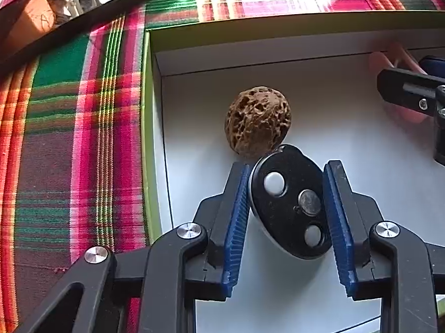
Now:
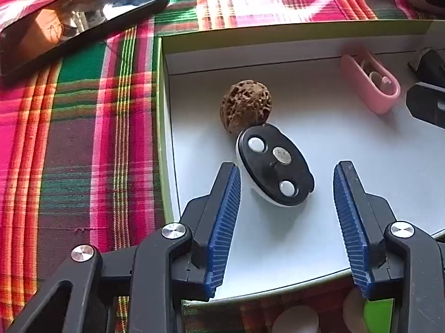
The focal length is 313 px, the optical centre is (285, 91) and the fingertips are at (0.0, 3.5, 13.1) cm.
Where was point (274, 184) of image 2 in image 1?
[295, 234]
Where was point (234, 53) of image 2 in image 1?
[242, 49]
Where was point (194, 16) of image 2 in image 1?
[193, 3]
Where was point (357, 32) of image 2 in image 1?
[385, 24]
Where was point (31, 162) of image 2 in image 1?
[4, 184]
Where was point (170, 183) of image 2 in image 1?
[161, 214]
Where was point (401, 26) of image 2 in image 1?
[433, 17]
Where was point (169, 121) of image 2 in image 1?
[160, 135]
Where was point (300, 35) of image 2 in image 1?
[319, 27]
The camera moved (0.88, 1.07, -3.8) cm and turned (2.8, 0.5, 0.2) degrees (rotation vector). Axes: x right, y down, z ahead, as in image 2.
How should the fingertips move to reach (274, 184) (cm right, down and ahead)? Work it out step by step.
Match in image 1: (295, 234)
Lens distortion: too large to triangulate
Depth by eye ≈ 14.3 cm
Right of the camera ≈ -0.5 cm
Down from the camera ≈ 4.4 cm
Offset = (right, down, depth) − fingertips = (-0.5, 4.4, 14.3) − (0.0, 3.5, 13.1) = (-0.5, 0.9, 1.2) cm
Between the fingers? maybe
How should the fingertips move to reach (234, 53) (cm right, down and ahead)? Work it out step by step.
Match in image 1: (242, 49)
Lens distortion: small
With the camera's turn undone = (242, 49) rotated by (-2.8, -0.5, -0.2) degrees = (239, 65)
Shift in y = 65 − 53 = 12 px
Pixels from centre = 65 − 91 = -26 px
Depth = (focal length × move down − pixels from centre × move ahead) / shift = (313 × 1.07 − (-26) × (-3.8)) / 12 = (334.91 − 98.8) / 12 = 236.11 / 12 = 19.7 cm
Right of the camera = (x − centre x) × depth / focal length = (234 − 285) × 19.7 / 313 = -3.2 cm
Down from the camera = (y − centre y) × depth / focal length = (53 − 91) × 19.7 / 313 = -2.4 cm
Offset = (right, down, depth) − fingertips = (-3.2, -2.4, 19.7) − (0.0, 3.5, 13.1) = (-3.2, -5.9, 6.6) cm
Between the fingers? no
